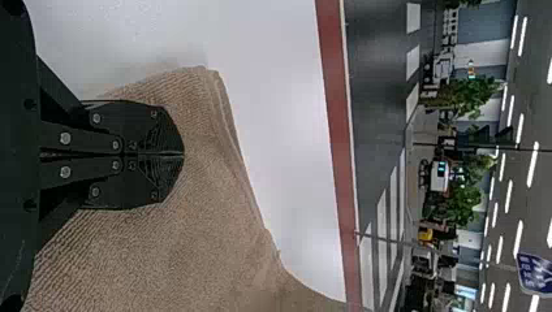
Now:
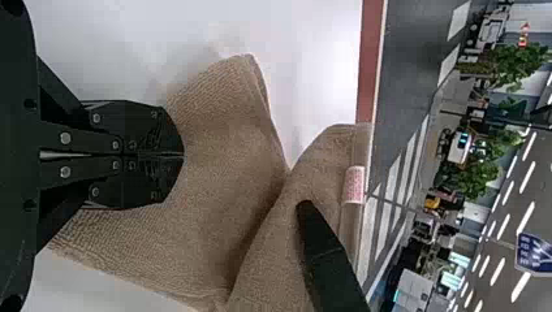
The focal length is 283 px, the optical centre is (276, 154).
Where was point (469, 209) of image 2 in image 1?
[463, 237]
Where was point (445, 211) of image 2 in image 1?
[440, 241]
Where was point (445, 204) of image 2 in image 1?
[439, 235]
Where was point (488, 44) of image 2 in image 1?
[443, 80]
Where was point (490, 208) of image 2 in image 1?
[482, 233]
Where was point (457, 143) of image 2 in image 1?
[436, 172]
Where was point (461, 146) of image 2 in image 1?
[440, 174]
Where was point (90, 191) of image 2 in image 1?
on the gripper
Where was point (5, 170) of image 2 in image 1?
on the gripper
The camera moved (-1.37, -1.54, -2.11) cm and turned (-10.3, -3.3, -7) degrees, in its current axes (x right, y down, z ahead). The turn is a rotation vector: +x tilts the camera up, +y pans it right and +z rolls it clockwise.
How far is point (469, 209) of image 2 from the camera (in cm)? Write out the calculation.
Match in image 1: (463, 237)
Lens distortion: small
Corrected for the turn = (463, 237) rotated by (10.3, 3.3, 7) degrees = (470, 209)
Shift in x = 470 − 469 = 1 px, too small to triangulate
Estimated depth ≈ 840.7 cm
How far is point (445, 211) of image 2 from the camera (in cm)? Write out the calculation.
Match in image 1: (440, 241)
Lens distortion: small
Corrected for the turn = (440, 241) rotated by (10.3, 3.3, 7) degrees = (446, 210)
Shift in x = 446 − 445 = 1 px, too small to triangulate
Estimated depth ≈ 824.3 cm
